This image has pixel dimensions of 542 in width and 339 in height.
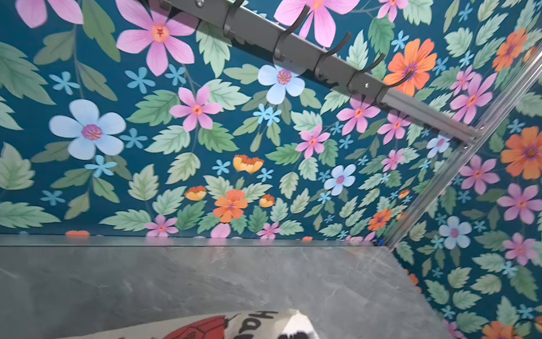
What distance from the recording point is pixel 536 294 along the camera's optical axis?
0.586 meters

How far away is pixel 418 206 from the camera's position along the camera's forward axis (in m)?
0.846

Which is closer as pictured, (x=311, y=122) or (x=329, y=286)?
(x=311, y=122)

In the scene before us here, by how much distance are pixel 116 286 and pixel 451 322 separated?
832 mm

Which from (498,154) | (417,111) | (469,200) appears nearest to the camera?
(417,111)

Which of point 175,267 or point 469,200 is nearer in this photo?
point 175,267

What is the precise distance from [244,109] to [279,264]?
33.2cm

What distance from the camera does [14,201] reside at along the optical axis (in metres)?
0.450

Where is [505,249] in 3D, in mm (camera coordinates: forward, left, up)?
(650, -593, -189)

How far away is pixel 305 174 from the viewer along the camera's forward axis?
63.2 centimetres

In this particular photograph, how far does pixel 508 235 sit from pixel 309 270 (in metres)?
0.512

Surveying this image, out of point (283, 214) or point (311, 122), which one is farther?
point (283, 214)

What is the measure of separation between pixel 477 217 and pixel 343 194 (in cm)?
38.3

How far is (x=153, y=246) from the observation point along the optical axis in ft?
1.766

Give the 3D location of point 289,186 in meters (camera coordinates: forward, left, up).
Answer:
(0.633, -0.042, -0.037)

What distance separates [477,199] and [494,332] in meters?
0.318

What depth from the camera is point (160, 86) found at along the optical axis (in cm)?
43.2

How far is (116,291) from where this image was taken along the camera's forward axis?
446 mm

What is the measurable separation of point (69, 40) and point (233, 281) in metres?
0.421

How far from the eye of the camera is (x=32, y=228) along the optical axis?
0.483 meters

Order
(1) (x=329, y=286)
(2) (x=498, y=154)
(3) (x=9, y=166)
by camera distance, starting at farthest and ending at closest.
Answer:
1. (2) (x=498, y=154)
2. (1) (x=329, y=286)
3. (3) (x=9, y=166)

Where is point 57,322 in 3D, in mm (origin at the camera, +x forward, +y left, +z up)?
(385, 280, -190)

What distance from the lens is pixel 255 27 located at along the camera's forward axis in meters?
0.384
